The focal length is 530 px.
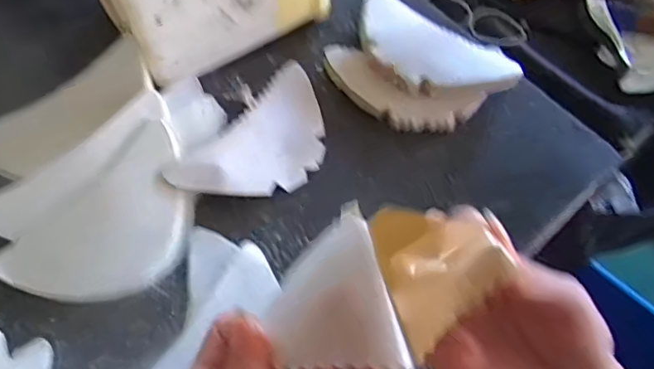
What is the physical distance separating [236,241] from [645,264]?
51.24 inches

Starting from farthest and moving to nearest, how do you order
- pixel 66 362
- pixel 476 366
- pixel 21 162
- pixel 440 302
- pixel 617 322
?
pixel 617 322 > pixel 21 162 > pixel 66 362 > pixel 476 366 > pixel 440 302

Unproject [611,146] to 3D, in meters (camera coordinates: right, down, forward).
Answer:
(0.238, -0.033, 0.453)

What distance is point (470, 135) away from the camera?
1.443 feet

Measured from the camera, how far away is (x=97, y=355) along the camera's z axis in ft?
1.135

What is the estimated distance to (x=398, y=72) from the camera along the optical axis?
429 millimetres

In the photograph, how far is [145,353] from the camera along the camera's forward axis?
1.138 feet

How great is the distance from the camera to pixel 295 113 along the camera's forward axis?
1.423ft

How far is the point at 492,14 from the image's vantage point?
51.9 centimetres

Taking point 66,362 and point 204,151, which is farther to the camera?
point 204,151

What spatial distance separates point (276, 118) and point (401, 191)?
0.116m

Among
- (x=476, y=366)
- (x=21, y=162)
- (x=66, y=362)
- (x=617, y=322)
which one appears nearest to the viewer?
(x=476, y=366)

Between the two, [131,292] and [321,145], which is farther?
[321,145]

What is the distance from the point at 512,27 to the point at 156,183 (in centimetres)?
36.6

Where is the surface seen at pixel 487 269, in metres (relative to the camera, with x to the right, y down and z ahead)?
(0.070, 0.037, 0.239)

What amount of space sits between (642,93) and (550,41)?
0.095 meters

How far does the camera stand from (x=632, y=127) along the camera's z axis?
463 millimetres

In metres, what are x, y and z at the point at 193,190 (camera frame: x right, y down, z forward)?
(-0.099, 0.004, 0.386)

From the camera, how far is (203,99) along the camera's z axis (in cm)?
42.3

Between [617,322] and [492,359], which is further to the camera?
[617,322]

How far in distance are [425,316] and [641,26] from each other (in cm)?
44.5

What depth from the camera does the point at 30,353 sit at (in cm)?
32.8

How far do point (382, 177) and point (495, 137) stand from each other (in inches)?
4.18
